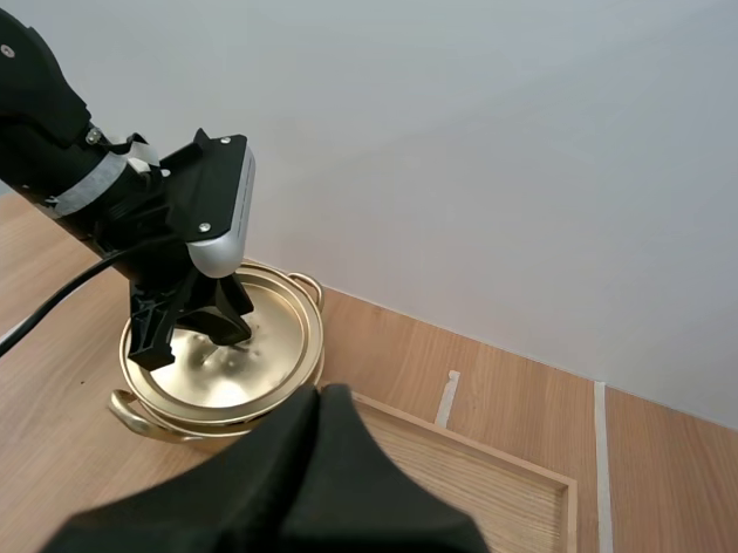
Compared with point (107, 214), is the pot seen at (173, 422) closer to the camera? No
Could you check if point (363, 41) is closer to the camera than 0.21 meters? No
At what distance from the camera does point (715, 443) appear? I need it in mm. Around 477 millimeters.
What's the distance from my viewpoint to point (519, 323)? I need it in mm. About 511 millimeters.
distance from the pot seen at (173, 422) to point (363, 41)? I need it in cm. It comes to 34.4 centimeters.
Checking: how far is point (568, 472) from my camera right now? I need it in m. 0.432 meters.
